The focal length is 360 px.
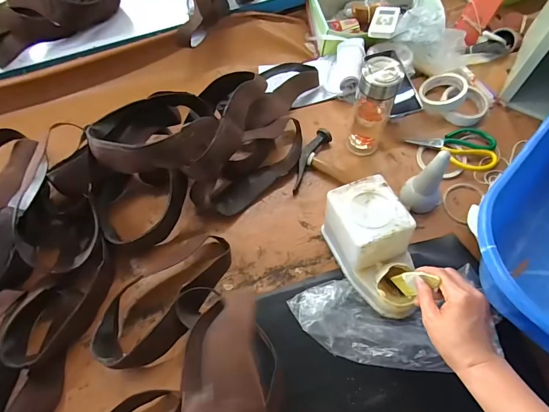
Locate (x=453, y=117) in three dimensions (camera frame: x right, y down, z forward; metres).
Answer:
(0.381, -0.188, 0.763)

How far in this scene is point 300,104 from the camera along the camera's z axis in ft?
2.717

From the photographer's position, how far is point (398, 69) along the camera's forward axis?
57.7 cm

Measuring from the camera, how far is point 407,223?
53.6 centimetres

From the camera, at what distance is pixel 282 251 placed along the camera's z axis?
661mm

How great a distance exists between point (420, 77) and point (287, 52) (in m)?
0.328

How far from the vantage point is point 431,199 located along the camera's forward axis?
654mm

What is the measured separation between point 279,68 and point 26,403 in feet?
2.457

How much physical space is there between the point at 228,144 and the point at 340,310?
1.096ft

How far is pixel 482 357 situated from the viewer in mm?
398

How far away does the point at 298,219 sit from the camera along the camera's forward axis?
2.266ft

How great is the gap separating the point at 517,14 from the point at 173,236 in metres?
0.989

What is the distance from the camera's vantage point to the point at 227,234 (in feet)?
2.228

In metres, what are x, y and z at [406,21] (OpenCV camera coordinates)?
(0.273, -0.380, 0.744)

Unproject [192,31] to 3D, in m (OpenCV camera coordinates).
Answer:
(-0.178, -0.380, 0.788)

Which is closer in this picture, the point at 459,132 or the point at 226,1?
the point at 459,132

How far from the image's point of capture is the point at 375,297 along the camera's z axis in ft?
1.850

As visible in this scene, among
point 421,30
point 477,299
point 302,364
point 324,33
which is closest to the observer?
point 477,299

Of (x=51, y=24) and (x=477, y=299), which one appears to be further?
(x=51, y=24)

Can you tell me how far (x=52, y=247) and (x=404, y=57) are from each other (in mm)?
797

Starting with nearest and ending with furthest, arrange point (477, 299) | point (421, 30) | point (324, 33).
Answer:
1. point (477, 299)
2. point (421, 30)
3. point (324, 33)

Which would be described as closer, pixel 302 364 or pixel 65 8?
pixel 302 364

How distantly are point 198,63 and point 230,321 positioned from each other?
0.731 m
